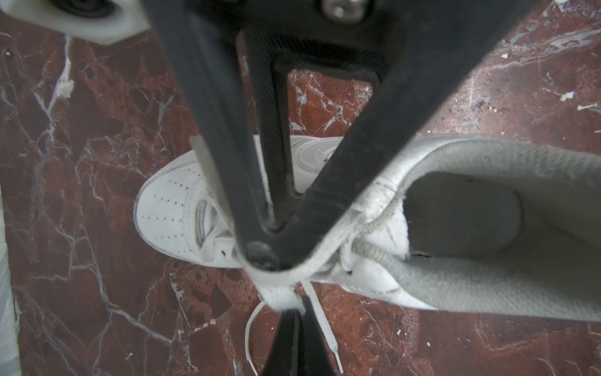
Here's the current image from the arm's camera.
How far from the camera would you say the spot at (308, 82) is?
18.5 centimeters

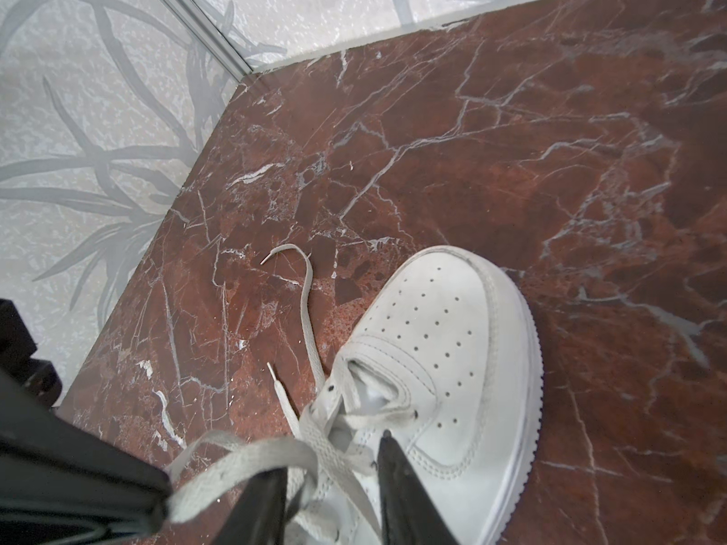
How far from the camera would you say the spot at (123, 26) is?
46.9 centimeters

